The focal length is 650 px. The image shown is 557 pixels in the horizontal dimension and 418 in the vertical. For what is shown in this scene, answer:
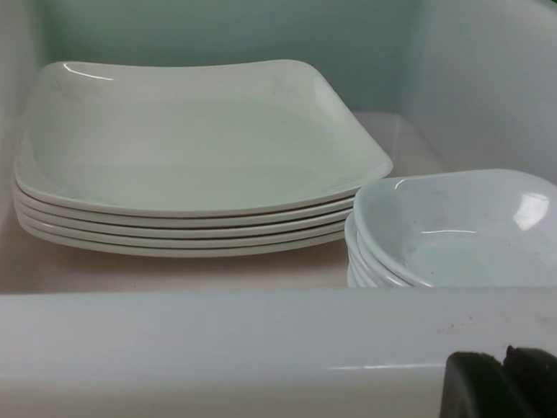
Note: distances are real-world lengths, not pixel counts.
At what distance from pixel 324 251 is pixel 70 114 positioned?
21.1cm

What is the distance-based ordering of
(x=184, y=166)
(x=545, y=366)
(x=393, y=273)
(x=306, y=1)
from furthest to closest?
(x=306, y=1) > (x=184, y=166) > (x=393, y=273) > (x=545, y=366)

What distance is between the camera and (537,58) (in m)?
0.402

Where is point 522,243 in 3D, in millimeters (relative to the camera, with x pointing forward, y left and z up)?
(335, -123, -18)

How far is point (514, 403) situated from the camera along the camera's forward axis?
3.85 inches

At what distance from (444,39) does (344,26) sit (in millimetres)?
84

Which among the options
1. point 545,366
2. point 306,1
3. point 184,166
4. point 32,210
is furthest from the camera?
point 306,1

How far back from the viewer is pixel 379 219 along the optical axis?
0.321 metres

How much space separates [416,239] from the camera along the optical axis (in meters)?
0.333

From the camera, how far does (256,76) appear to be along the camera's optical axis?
53.0cm

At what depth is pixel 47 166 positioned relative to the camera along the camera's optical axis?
15.43 inches

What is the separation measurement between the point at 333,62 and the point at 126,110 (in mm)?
191

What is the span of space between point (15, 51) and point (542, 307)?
15.92 inches

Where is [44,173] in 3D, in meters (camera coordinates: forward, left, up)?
(0.379, 0.137, 0.021)

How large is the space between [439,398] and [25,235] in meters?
0.323

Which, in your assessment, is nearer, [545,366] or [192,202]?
[545,366]

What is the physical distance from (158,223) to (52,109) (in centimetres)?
17.3

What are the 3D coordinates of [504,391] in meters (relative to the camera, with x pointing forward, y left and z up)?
(0.100, -0.035, -0.028)

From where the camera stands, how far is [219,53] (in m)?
0.558

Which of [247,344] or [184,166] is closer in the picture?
[247,344]

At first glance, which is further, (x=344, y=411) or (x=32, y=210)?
(x=32, y=210)

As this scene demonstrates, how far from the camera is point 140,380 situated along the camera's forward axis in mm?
104

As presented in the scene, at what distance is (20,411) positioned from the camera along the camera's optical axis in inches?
4.12
